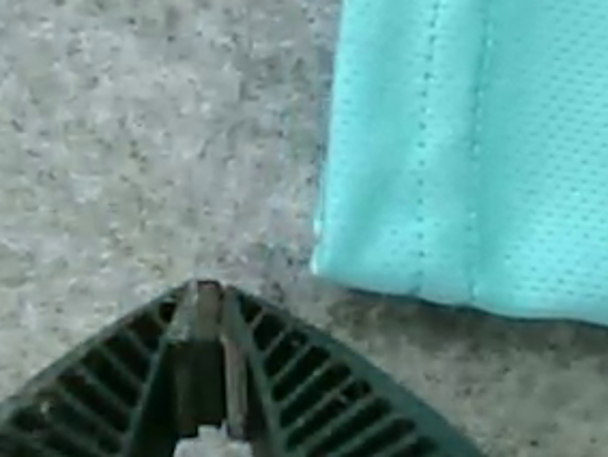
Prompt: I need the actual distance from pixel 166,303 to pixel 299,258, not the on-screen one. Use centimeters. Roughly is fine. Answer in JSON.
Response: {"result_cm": 2}

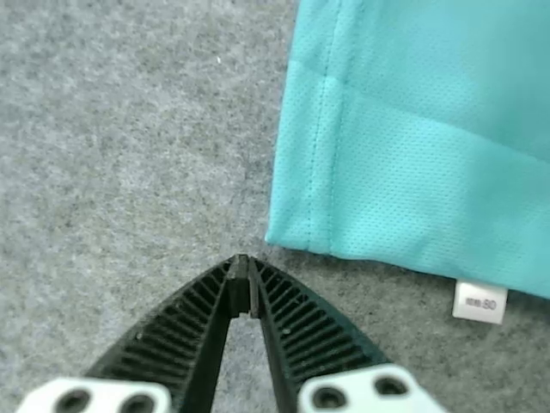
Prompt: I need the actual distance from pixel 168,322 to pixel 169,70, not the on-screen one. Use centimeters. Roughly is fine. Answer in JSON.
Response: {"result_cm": 8}

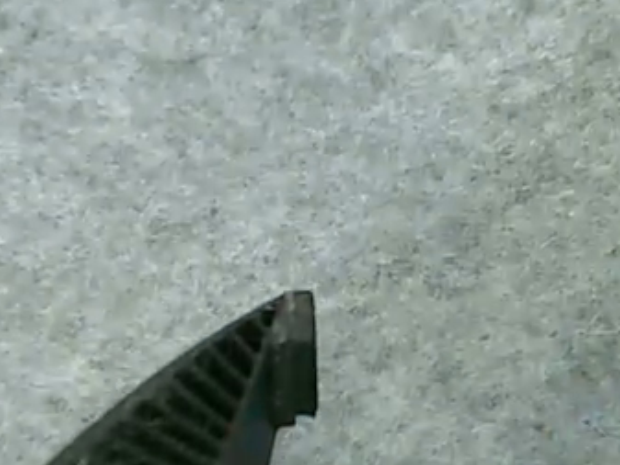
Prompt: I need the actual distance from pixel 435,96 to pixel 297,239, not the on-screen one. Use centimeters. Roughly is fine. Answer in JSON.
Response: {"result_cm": 4}

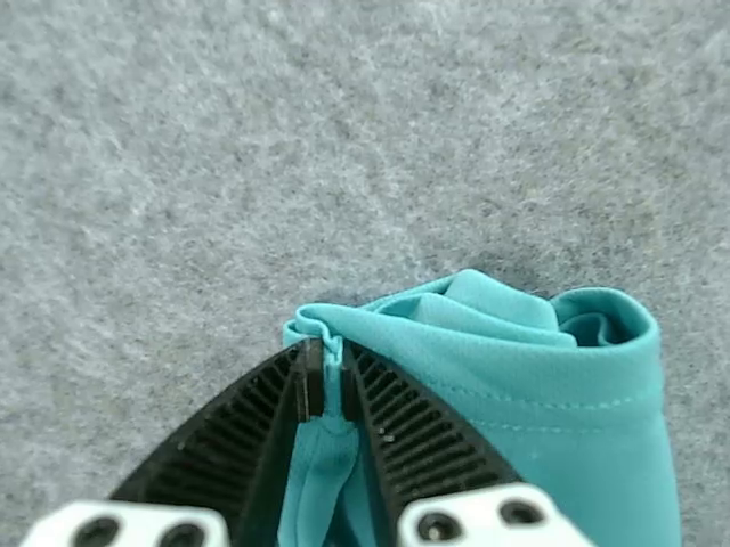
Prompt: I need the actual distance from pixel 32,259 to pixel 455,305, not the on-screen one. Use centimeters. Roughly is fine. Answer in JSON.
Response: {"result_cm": 10}

